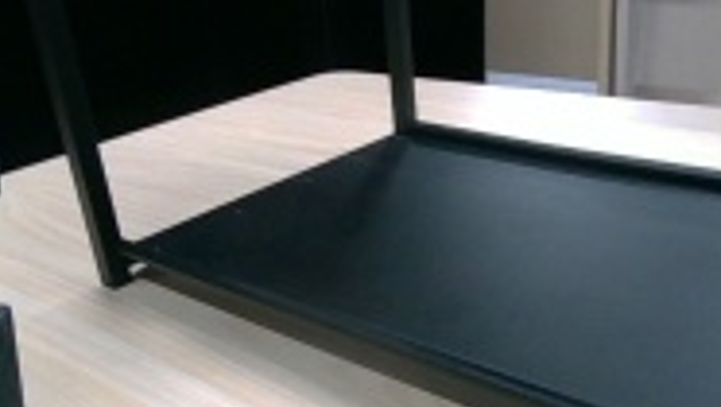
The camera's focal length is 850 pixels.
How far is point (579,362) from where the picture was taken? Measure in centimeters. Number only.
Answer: 26.7
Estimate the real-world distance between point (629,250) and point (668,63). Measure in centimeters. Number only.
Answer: 151.9
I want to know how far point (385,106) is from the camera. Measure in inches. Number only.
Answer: 23.8
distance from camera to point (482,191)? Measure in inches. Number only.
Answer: 16.0
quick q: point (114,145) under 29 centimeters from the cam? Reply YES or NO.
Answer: NO
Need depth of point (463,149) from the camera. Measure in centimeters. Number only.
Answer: 46.6
